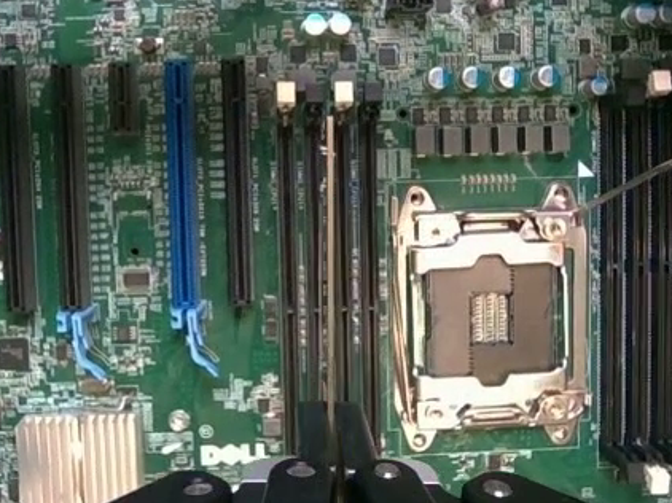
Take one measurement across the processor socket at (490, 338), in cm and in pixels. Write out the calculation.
Actual size ≈ 8.3 cm
Edge pixels: (489, 214), (491, 428)
Apparent size = √((491 − 489)² + (428 − 214)²) = 214 px
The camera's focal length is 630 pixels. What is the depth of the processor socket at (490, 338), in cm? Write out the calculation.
Distance = focal length × actual size ÷ apparent size = 630 × 8.3 ÷ 214 = 24.4 cm
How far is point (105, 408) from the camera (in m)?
0.236
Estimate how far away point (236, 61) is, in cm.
22.6
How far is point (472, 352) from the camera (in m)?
0.241
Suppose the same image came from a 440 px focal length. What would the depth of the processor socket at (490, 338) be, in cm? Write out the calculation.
Distance = focal length × actual size ÷ apparent size = 440 × 8.3 ÷ 214 = 17.1 cm
